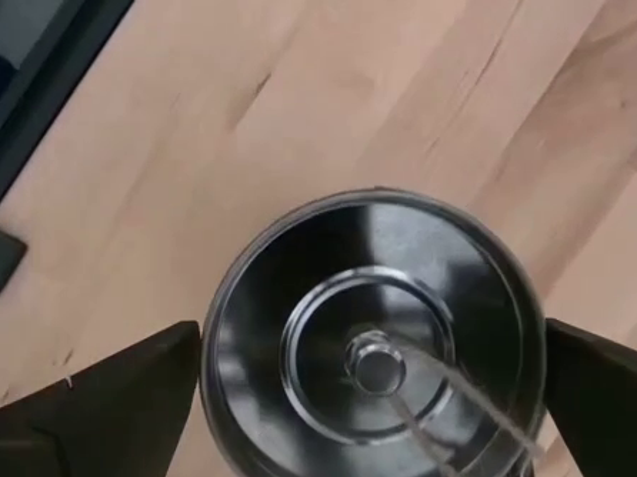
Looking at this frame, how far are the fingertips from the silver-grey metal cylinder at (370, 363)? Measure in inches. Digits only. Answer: 0.5
